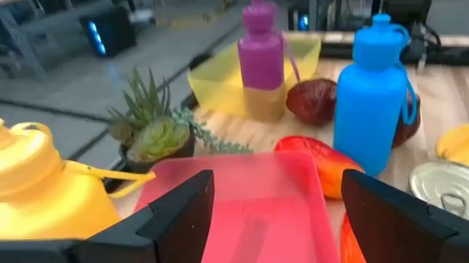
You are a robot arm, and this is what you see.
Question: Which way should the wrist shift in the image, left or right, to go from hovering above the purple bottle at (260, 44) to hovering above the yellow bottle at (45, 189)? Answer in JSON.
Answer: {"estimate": "left"}

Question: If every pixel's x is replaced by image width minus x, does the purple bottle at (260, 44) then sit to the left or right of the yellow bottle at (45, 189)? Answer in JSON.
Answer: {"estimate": "left"}

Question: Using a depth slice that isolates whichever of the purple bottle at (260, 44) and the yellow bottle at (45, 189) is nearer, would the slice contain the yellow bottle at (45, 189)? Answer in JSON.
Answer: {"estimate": "yes"}

